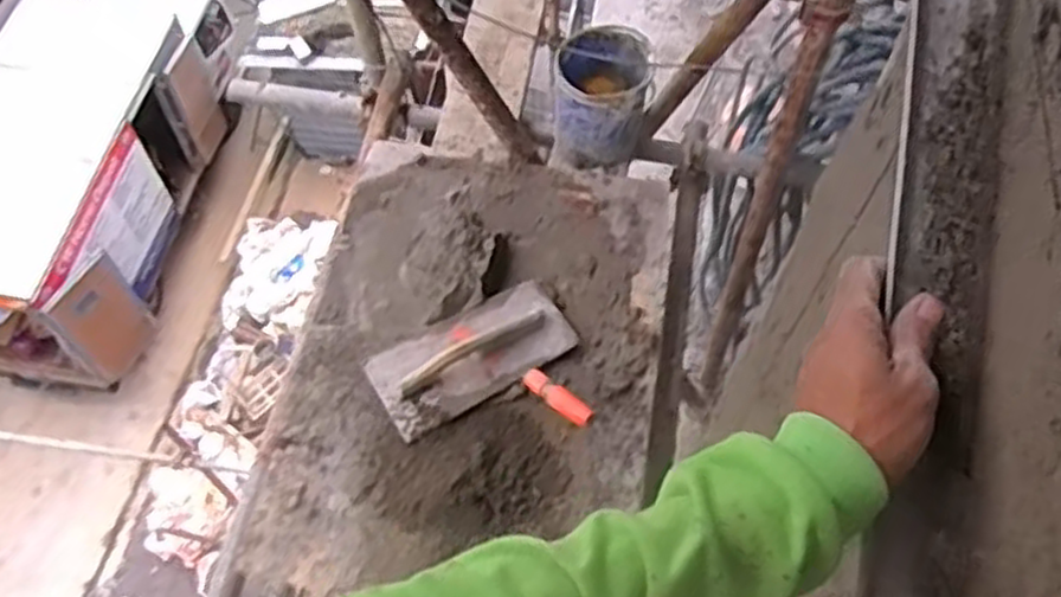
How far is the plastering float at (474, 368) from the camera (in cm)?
145.4
